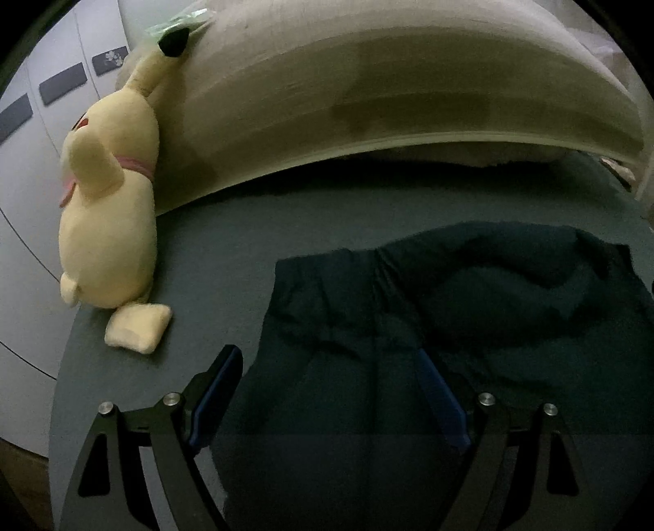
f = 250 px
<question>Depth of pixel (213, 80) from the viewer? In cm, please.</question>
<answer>20.7</answer>
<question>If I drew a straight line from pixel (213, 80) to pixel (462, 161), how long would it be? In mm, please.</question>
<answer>356</answer>
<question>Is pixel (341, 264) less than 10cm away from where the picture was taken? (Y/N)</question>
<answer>N</answer>
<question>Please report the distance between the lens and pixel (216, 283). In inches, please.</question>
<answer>9.8</answer>
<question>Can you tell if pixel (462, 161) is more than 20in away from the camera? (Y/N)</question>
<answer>N</answer>
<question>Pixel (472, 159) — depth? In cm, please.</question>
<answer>29.8</answer>
